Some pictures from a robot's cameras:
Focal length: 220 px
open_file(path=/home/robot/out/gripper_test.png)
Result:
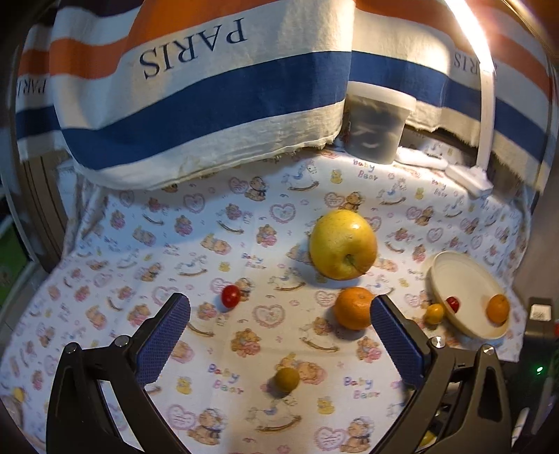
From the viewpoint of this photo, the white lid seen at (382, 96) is 0.201 m away.
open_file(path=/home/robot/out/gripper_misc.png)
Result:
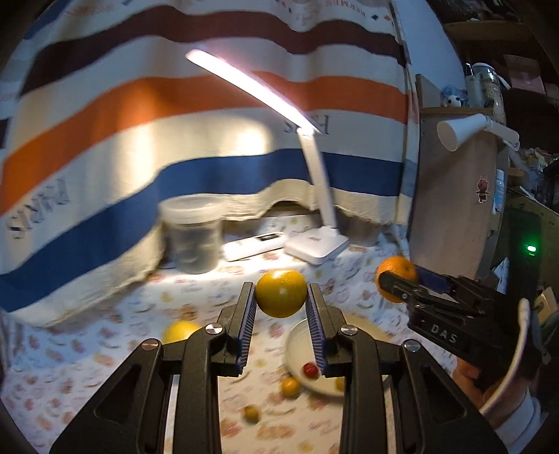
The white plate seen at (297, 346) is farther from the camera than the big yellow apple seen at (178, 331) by 0.086 m.
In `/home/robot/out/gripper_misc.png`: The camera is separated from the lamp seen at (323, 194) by 0.374 m.
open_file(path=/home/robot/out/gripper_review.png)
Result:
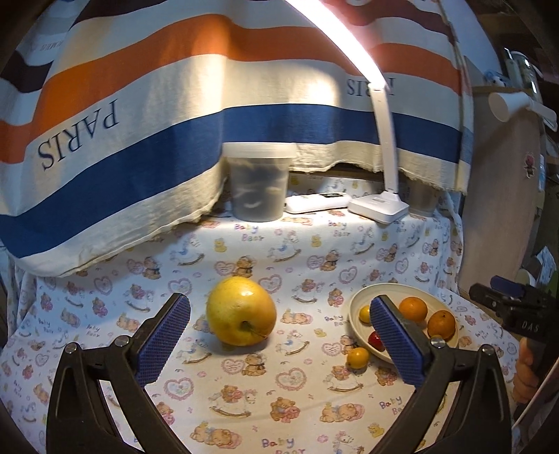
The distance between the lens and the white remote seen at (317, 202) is 0.346 m.
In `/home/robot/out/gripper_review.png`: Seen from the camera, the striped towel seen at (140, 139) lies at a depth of 0.179 m.
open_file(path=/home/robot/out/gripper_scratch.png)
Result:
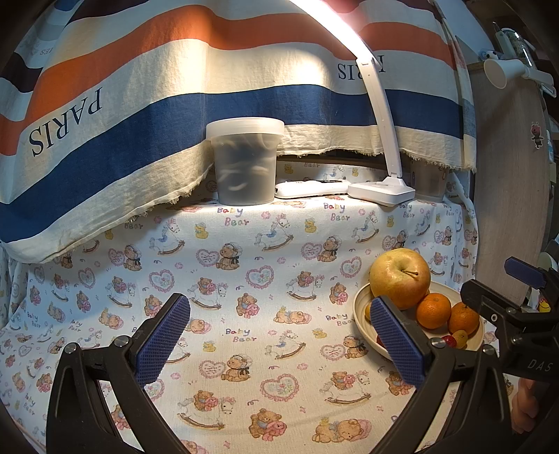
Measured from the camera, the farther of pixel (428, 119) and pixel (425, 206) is pixel (425, 206).
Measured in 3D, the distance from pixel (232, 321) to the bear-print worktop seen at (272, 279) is 0.077 m.
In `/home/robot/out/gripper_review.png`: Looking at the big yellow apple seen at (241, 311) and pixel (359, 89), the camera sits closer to the big yellow apple seen at (241, 311).
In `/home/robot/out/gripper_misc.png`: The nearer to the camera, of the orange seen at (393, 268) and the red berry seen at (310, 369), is the orange.
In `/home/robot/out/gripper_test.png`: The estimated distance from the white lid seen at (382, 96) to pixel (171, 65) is 0.250 m.
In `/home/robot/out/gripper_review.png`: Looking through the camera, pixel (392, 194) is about 0.381 m away.
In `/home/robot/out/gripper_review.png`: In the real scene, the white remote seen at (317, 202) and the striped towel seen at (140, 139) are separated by 0.273 m, point to point.
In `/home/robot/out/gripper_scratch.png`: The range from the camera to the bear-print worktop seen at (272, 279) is 0.278 m.
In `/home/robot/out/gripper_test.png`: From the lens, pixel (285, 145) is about 0.221 m away.
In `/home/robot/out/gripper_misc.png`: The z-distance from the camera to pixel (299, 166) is 0.412 m.
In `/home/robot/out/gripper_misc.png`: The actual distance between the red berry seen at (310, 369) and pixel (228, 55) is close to 0.497 m.
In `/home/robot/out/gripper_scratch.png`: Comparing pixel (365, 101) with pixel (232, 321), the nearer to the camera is pixel (232, 321).
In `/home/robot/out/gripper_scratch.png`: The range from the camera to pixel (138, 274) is 0.238 m.
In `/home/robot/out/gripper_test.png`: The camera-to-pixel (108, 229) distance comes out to 0.295 m.
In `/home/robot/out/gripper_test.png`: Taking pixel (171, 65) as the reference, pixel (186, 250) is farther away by 0.147 m.
